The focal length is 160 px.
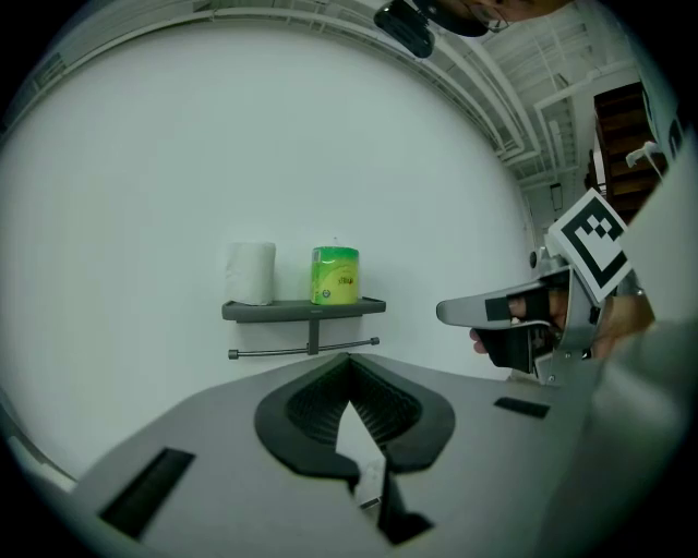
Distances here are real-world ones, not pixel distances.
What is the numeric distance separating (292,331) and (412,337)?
1.139ft

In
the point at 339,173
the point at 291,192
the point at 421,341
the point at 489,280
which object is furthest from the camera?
the point at 489,280

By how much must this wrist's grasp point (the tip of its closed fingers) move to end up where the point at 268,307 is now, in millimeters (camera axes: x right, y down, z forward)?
(-127, -6, 121)

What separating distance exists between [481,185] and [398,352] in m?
1.078

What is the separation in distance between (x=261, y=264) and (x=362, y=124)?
0.546 metres

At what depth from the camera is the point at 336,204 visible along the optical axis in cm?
37.9

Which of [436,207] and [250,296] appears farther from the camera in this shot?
[436,207]

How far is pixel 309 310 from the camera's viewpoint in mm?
253

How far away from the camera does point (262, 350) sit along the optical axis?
0.302m

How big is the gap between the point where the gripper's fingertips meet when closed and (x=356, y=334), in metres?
0.293

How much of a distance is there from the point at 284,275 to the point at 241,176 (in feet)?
0.796

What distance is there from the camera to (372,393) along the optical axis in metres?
0.081

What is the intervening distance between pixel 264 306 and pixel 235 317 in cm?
4.6

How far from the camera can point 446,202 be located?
1.865 ft

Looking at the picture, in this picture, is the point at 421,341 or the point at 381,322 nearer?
the point at 381,322

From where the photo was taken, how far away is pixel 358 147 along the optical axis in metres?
0.412

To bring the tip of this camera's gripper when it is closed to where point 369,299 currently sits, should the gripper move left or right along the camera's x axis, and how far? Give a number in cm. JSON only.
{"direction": "right", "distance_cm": 4.1}

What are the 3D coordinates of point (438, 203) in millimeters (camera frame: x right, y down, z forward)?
(342, -277, 545)

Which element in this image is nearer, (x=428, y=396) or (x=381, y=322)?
(x=428, y=396)

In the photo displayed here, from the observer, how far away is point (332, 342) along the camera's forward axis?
14.29 inches

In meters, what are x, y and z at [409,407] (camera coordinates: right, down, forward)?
(0.026, 0.056, 0.058)

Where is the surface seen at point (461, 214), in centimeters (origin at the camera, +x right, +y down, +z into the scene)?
(49.8, -27.4, 61.2)

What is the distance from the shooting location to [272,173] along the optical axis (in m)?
0.317

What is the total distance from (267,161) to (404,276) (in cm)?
45.7

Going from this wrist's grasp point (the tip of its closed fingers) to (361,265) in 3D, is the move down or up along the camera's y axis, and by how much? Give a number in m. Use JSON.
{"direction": "up", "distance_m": 0.081}

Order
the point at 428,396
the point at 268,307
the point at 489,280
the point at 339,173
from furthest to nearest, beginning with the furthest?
the point at 489,280, the point at 339,173, the point at 268,307, the point at 428,396

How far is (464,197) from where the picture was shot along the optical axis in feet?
2.093
